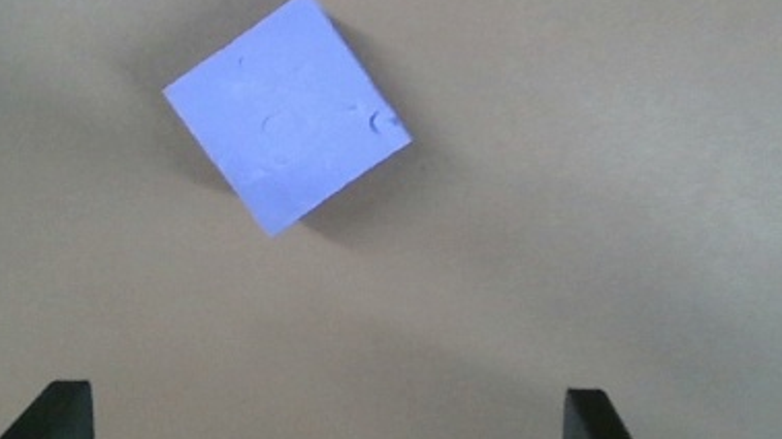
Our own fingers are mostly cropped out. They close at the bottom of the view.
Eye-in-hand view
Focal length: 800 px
**Question:** In the wrist view, how should the gripper be shifted to sit in line with the purple block at (283, 108) (cm)?
**Answer:** That's 2.3 centimeters left and 5.9 centimeters up.

**Question:** How far forward until the jaws are level with the purple block at (283, 108) (cm)?
**Answer:** Close to 11.5 centimeters.

